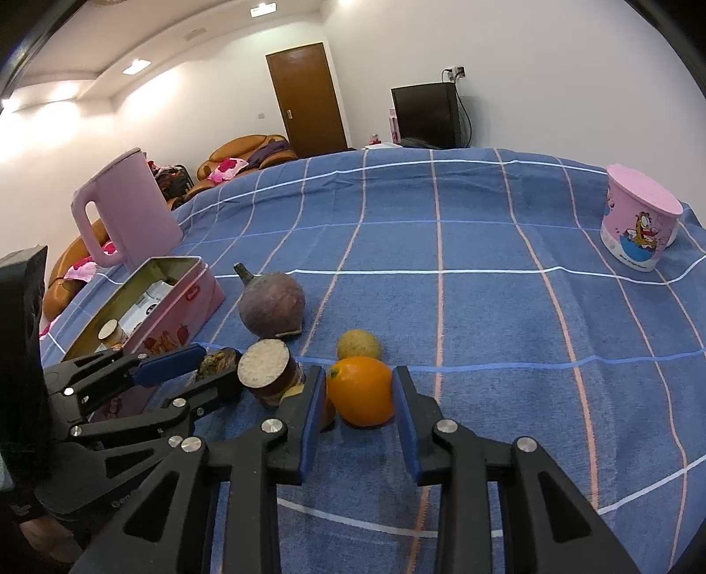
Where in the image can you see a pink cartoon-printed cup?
(640,221)

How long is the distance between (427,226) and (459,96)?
1529 mm

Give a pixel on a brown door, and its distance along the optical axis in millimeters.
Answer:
(309, 100), 3229 millimeters

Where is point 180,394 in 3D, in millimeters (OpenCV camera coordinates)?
(-91, 47, 113)

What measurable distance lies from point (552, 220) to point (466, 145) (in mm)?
1425

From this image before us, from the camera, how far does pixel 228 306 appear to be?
0.775 ft

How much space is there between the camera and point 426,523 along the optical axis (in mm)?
89

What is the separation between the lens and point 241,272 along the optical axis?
0.582 feet

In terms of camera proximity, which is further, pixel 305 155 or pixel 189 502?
pixel 305 155

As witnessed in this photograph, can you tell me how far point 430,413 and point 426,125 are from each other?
182.7 cm

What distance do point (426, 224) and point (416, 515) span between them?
0.259 meters

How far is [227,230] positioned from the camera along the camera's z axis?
14.78 inches

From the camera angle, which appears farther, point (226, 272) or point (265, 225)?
point (265, 225)

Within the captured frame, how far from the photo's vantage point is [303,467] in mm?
64

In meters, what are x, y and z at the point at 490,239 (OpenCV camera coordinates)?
(0.130, -0.062, 0.233)

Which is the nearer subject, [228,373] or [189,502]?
[189,502]

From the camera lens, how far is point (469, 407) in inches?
4.98

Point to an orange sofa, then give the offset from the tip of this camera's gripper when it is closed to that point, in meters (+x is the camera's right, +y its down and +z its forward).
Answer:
(247, 152), offset (-1.491, -2.114, 2.972)

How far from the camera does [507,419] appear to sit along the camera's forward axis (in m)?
0.115

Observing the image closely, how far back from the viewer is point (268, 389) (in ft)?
0.436

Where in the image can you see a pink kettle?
(126,208)

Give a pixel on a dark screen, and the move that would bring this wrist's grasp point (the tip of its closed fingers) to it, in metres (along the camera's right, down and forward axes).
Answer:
(426, 115), offset (0.439, -1.212, 1.223)
